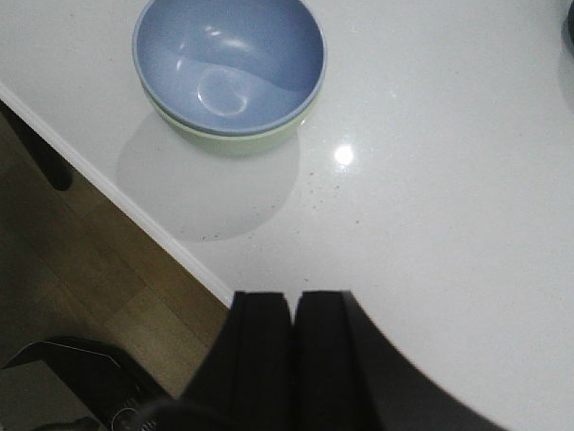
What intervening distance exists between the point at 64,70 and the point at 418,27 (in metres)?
0.326

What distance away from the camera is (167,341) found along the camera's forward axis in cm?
106.8

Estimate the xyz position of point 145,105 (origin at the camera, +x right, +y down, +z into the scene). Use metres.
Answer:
(-0.118, -0.092, 0.386)

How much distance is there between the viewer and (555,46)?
0.450m

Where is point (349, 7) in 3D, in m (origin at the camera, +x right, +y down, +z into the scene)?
(0.061, -0.204, 0.452)

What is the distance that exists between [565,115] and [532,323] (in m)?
0.198

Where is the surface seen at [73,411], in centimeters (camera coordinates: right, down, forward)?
(-35.5, 32.5, 78.5)

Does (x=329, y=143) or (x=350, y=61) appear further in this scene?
(x=350, y=61)

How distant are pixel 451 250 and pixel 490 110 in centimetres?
14.3

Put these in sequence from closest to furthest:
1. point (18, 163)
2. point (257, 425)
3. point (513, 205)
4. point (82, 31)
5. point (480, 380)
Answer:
point (257, 425) < point (480, 380) < point (513, 205) < point (82, 31) < point (18, 163)

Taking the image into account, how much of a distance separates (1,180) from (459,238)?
121.8cm

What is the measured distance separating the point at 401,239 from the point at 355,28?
0.708ft

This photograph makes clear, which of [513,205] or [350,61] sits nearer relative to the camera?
[513,205]

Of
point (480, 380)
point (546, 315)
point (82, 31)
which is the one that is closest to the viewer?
point (480, 380)

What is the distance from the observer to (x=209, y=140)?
1.031 feet

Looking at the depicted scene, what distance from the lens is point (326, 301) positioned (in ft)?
0.354

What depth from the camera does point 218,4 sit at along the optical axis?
1.174 feet

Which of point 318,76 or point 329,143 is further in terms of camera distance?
point 329,143

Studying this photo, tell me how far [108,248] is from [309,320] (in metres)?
1.138

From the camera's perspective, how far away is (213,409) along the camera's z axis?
7.5 cm

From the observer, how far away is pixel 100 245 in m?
1.149

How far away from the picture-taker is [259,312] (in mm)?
101

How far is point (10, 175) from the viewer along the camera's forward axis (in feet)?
3.969
